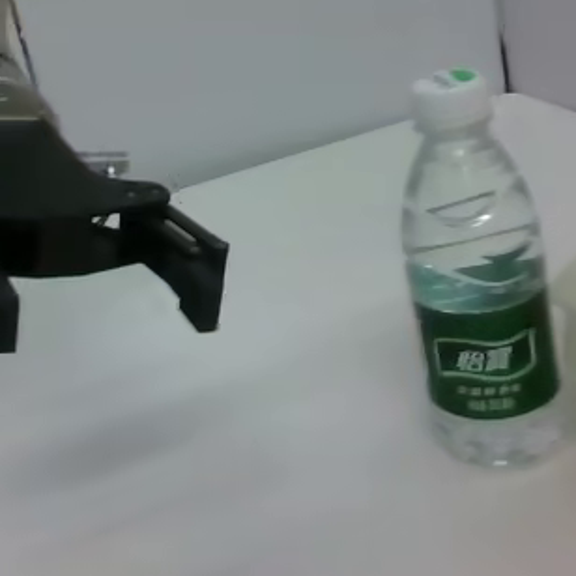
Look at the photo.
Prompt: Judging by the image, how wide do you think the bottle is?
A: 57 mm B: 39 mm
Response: A

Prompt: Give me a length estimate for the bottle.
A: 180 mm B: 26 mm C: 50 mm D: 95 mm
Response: A

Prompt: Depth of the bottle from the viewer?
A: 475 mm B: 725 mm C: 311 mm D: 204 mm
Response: A

